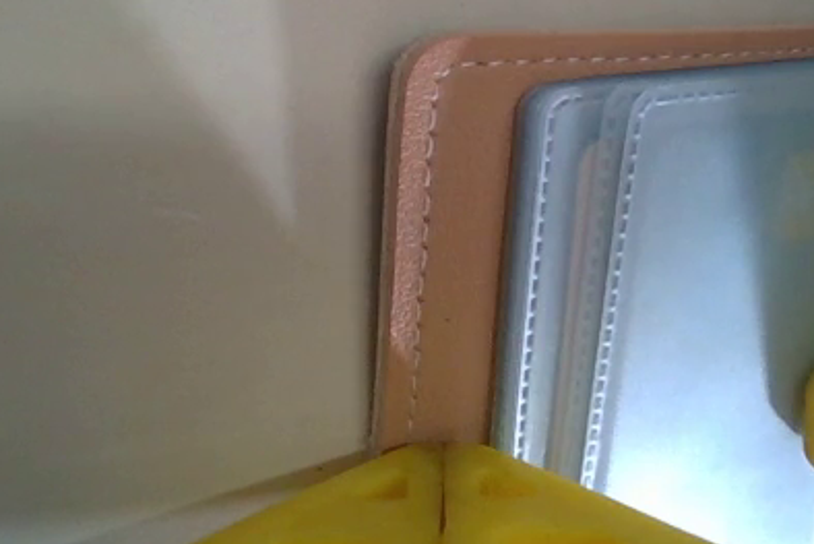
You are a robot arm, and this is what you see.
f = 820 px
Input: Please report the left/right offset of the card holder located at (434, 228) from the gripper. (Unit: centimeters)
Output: 0.1cm to the left
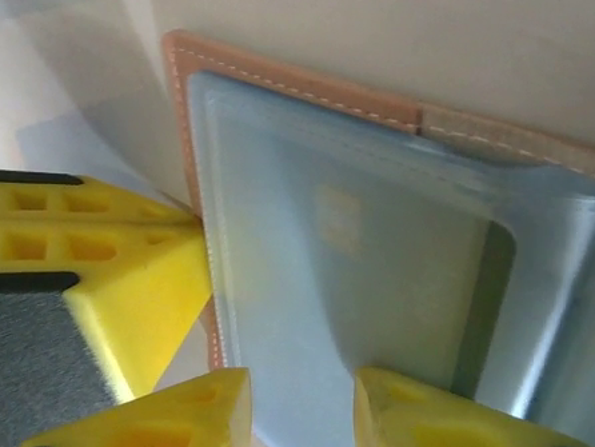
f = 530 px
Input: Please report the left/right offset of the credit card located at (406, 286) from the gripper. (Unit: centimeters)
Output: 1.5cm to the right
